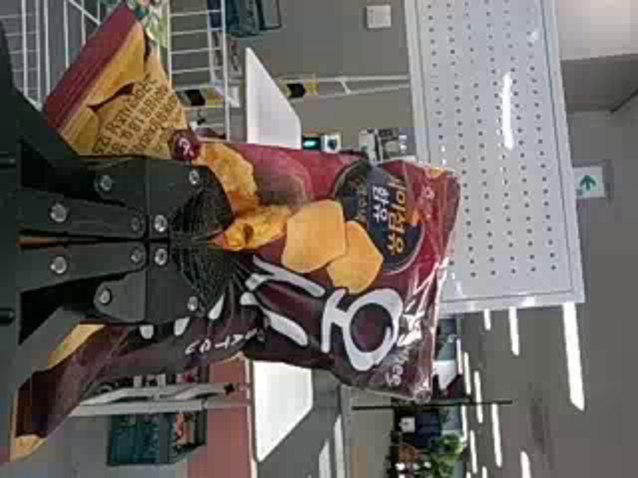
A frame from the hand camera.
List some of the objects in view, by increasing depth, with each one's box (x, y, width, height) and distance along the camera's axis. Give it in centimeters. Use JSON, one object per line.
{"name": "white perforated panel", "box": [407, 0, 175, 313], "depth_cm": 55.3}
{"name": "teal plastic crate", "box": [108, 412, 99, 54], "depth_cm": 171.0}
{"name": "green exit sign", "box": [574, 165, 34, 34], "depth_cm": 309.1}

